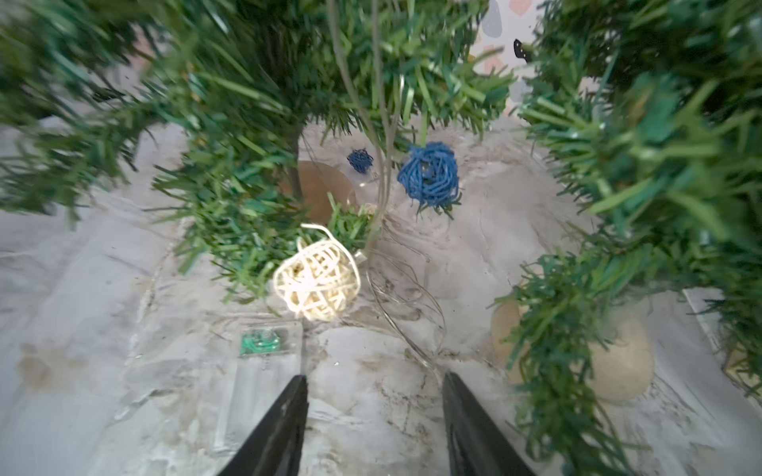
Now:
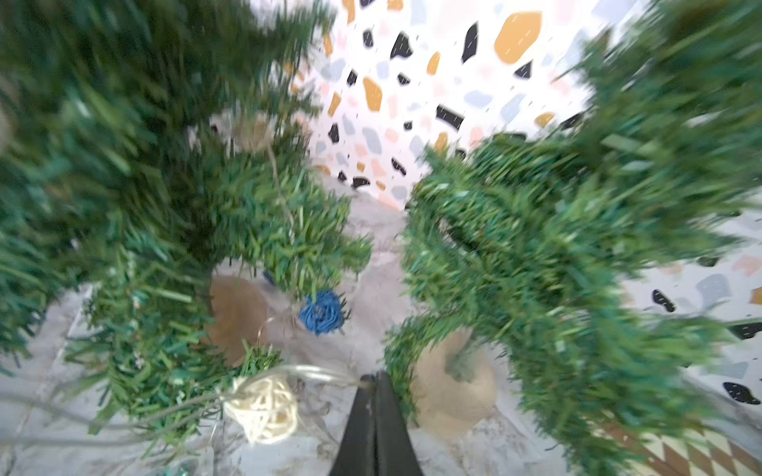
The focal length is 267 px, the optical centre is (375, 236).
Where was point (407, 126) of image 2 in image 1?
out of view
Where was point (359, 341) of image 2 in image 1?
[458, 254]
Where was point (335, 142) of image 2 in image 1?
hidden
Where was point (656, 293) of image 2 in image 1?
out of view
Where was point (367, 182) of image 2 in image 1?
hidden
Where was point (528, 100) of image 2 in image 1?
out of view
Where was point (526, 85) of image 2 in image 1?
out of view
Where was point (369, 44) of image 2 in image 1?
out of view
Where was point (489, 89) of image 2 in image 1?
out of view
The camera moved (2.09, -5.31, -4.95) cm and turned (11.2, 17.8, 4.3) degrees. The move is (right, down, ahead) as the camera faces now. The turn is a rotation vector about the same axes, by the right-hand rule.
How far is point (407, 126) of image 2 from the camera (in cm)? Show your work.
In image 1: out of view, so can't triangulate
Depth ≈ 52.0 cm
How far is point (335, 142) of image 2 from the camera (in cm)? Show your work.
In image 1: hidden, so can't triangulate
Depth ≈ 61.5 cm
